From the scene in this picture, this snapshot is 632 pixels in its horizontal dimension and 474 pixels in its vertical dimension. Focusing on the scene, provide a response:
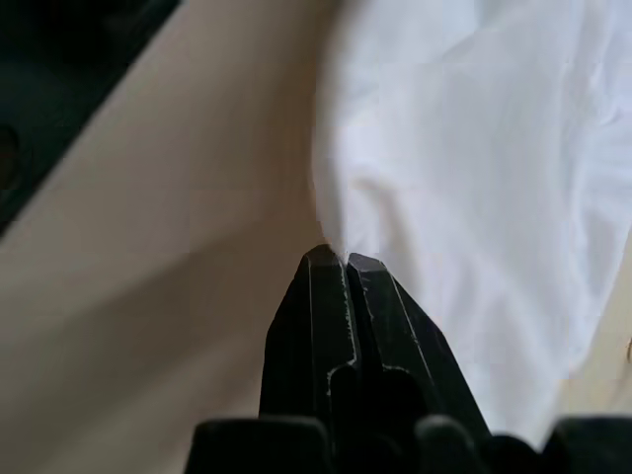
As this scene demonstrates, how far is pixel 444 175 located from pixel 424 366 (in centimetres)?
8.4

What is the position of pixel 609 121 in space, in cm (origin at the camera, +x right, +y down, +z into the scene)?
(14.5, -5.5, 18.9)

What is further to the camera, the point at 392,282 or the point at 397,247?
the point at 397,247

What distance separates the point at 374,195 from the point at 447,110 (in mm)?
44

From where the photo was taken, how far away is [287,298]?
2.84 inches

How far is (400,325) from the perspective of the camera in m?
0.066

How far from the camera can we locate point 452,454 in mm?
48

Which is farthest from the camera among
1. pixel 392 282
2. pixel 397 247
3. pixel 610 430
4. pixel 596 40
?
pixel 596 40

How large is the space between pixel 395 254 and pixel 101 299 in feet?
0.269

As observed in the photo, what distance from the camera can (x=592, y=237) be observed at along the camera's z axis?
0.207 metres

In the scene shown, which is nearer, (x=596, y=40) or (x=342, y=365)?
(x=342, y=365)

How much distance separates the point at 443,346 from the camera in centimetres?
6.5

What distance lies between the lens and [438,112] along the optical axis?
0.402ft

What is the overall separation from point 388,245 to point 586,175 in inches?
5.53

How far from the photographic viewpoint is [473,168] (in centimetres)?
13.7

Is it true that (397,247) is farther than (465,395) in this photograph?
Yes

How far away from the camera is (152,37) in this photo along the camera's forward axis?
0.308 feet

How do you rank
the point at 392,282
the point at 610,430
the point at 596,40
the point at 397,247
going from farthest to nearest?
1. the point at 596,40
2. the point at 397,247
3. the point at 392,282
4. the point at 610,430

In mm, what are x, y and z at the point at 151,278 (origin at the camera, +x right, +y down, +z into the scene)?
(-45, 12, 108)

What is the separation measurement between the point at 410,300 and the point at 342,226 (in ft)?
0.092

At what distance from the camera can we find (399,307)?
70 millimetres

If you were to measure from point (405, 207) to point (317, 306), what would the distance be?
0.192 ft

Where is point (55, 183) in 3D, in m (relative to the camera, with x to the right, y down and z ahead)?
(-0.060, -0.012, 0.090)
